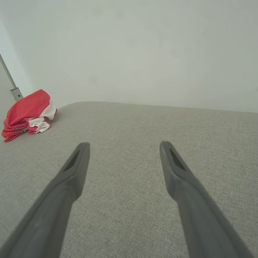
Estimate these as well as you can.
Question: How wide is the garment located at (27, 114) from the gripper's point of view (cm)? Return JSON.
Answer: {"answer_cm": 15.1}

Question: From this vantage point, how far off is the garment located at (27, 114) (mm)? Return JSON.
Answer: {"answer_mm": 433}

